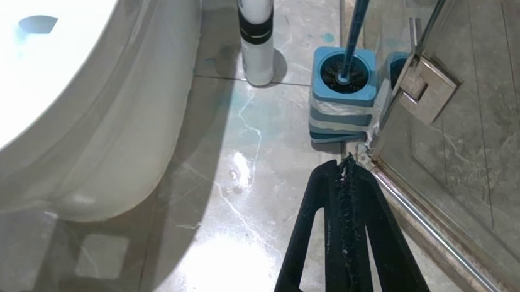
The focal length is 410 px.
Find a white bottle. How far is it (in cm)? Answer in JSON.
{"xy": [256, 3], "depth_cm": 62.3}
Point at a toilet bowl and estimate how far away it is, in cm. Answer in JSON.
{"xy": [15, 157], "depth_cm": 33.9}
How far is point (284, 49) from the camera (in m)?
0.85
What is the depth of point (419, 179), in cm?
65.2
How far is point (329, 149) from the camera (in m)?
0.77
